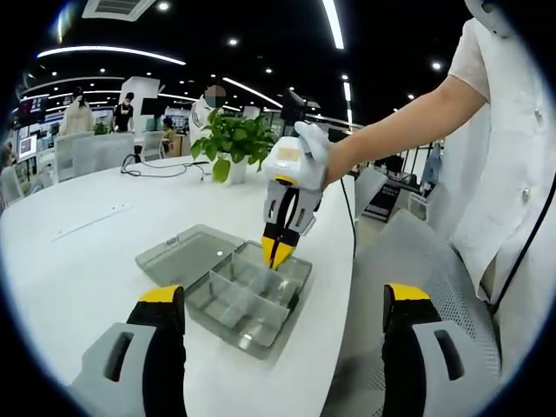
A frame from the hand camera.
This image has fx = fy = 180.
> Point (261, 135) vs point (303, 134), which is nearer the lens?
Point (303, 134)
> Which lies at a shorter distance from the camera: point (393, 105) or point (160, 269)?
Point (160, 269)
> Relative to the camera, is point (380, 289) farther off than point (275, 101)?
No
